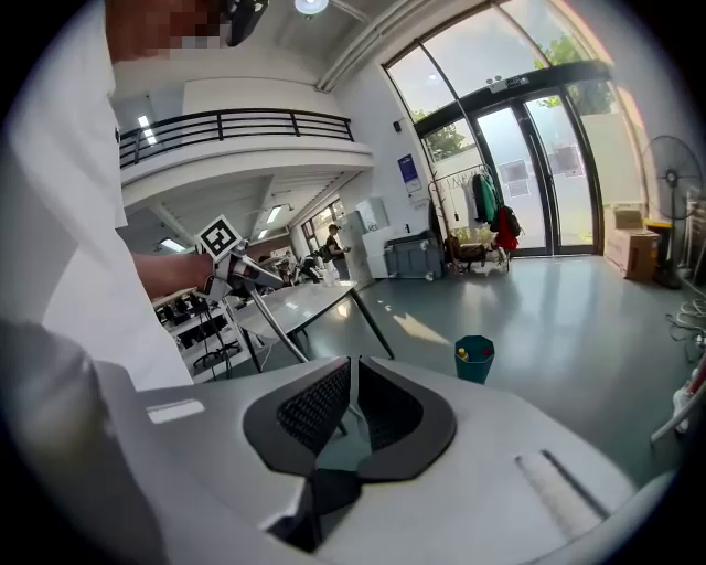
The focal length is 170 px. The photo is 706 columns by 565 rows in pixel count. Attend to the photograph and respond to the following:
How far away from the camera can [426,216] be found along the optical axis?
2.67 metres

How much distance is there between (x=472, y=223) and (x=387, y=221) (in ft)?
5.45

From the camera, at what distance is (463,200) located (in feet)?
6.99

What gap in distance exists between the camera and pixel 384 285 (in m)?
3.11

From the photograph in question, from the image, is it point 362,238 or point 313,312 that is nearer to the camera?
point 313,312

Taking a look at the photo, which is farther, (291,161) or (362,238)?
(362,238)

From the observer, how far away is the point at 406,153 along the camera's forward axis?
2.40 m

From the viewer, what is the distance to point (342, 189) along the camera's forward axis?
379.9 cm

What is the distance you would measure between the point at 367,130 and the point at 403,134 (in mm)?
795

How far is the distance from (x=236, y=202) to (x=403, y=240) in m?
3.33

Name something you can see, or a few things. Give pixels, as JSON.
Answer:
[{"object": "trash can", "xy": [477, 359]}]

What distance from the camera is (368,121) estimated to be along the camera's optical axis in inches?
99.13

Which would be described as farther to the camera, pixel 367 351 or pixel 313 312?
pixel 367 351

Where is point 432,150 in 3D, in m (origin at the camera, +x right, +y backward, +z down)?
(1.368, -2.301, -2.159)

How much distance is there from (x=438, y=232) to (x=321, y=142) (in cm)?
237.3

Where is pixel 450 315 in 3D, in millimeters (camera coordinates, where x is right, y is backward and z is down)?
(980, -1521, 383)

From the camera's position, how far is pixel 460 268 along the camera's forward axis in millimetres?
2377

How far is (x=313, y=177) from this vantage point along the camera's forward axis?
10.445 feet
